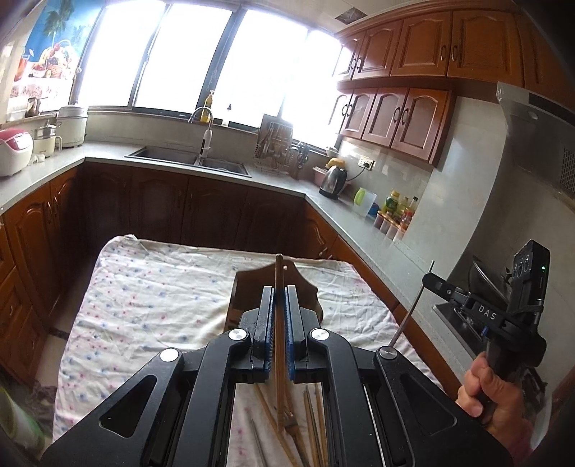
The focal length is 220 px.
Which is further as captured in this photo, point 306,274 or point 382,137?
point 382,137

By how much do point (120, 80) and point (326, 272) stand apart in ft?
7.139

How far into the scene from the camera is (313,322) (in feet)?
0.303

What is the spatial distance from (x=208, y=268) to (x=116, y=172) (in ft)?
3.216

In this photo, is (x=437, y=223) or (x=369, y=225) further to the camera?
(x=369, y=225)

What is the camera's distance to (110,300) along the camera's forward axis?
1.131ft

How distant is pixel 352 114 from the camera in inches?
56.46

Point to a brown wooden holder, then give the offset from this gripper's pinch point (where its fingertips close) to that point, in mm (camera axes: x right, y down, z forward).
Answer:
(306, 284), offset (50, 47, 239)

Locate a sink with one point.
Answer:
(187, 158)

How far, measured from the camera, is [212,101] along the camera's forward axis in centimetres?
143.6

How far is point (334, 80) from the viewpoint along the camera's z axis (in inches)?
57.56

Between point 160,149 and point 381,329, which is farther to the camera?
point 160,149

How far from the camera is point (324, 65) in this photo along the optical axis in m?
1.612

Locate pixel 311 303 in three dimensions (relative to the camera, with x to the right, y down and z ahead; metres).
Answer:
(0.059, 0.115, 0.363)

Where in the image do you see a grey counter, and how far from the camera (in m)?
(359, 230), 1.073 m

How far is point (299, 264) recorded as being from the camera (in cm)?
68.6

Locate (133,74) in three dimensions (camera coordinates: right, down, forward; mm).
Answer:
(-1226, -1384, 1221)

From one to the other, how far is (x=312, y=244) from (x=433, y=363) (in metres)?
0.891

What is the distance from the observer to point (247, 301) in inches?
13.26

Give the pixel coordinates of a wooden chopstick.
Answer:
[279, 345]

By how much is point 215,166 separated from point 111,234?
2.772ft
